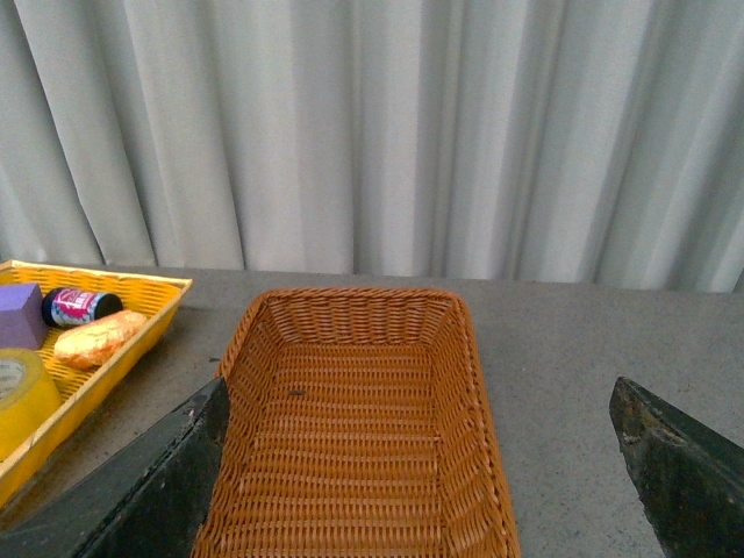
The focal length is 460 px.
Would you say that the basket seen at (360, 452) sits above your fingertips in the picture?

No.

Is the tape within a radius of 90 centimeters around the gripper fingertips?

Yes

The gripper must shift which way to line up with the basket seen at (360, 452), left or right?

Left, I think.

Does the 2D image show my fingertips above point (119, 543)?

Yes.

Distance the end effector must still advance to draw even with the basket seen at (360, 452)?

Around 20 centimeters to go.

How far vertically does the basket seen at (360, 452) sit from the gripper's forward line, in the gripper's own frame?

26 centimeters down relative to the gripper axis.

